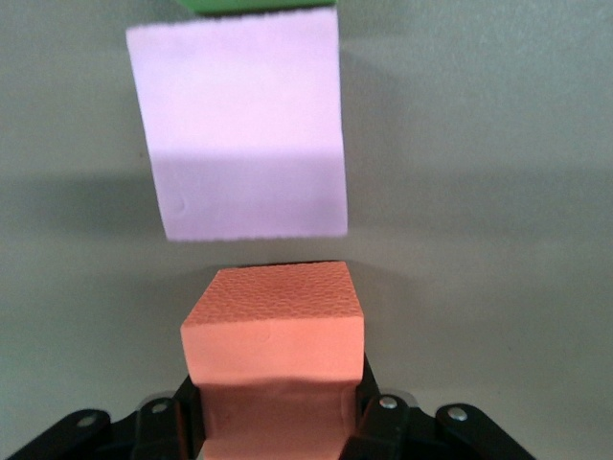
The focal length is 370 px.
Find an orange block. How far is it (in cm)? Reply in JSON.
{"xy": [273, 333], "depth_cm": 11.9}
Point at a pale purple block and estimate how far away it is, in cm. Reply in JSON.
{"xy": [239, 93], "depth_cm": 10.7}
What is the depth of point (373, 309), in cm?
18.9
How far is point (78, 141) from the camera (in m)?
0.17
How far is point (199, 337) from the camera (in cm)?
11.8
